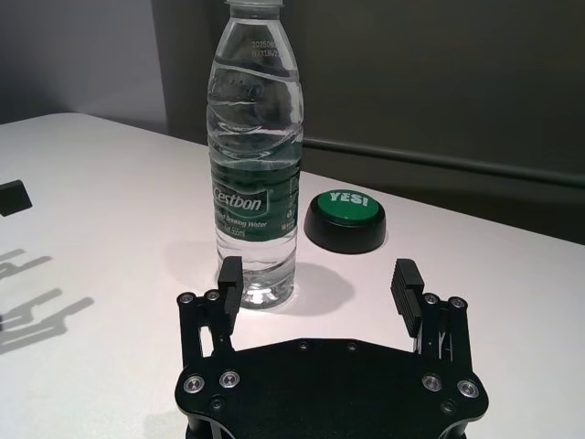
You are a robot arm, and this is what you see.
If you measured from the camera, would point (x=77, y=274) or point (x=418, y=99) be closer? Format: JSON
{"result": "point (x=77, y=274)"}
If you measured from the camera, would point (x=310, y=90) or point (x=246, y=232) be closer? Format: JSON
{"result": "point (x=246, y=232)"}
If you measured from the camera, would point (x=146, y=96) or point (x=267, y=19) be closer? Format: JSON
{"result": "point (x=267, y=19)"}
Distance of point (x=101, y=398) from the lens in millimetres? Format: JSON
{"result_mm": 220}
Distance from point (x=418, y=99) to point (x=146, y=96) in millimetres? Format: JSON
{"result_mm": 574}
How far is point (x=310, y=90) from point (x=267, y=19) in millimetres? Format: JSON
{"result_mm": 737}
